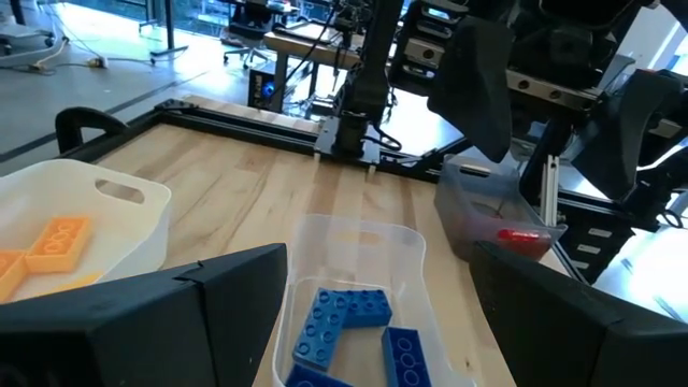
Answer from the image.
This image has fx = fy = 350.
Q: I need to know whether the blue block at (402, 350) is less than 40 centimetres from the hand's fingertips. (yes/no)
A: yes
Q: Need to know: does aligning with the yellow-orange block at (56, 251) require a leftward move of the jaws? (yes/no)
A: yes
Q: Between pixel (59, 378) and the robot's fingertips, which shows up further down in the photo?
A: pixel (59, 378)
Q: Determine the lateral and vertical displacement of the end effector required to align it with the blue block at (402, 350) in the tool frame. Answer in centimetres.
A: right 4 centimetres / down 18 centimetres
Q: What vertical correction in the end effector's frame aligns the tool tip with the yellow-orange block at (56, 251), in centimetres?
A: down 10 centimetres
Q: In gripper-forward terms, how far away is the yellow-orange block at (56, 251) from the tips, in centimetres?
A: 19 centimetres
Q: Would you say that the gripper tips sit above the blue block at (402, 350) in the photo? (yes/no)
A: yes
